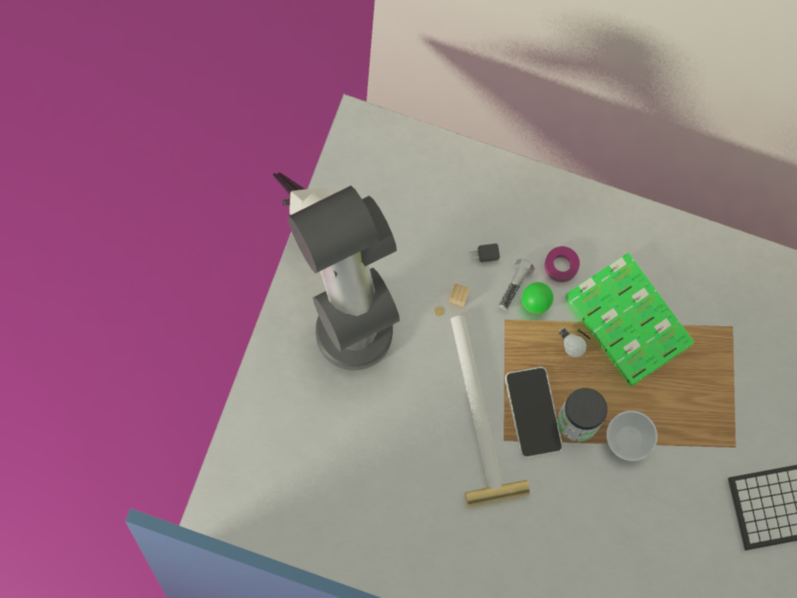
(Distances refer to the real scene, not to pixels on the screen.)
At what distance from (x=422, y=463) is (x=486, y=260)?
385 millimetres

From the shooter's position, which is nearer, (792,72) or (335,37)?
(792,72)

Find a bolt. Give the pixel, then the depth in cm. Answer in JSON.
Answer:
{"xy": [516, 282], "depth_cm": 365.5}

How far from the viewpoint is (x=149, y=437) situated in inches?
167.54

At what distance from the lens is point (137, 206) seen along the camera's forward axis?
4384 mm

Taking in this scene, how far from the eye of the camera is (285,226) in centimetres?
438.7

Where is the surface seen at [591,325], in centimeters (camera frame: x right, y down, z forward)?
(34.2, 4.6, 364.0)

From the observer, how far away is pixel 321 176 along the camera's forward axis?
3717 millimetres

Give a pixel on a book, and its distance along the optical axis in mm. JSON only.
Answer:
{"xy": [629, 319], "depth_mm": 3646}

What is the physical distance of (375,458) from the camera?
358.7cm

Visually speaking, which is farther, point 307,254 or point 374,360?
point 374,360

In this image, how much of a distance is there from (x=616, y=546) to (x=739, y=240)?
23.93 inches

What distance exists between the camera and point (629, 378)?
361.8cm

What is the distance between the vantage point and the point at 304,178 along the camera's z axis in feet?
14.490

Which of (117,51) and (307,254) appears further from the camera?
(117,51)

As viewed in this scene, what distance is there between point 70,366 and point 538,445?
1.164 metres

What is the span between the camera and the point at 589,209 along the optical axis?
3723mm

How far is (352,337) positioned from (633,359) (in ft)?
1.730

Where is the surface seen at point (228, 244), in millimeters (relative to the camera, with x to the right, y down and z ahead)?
(-362, -115, 4371)
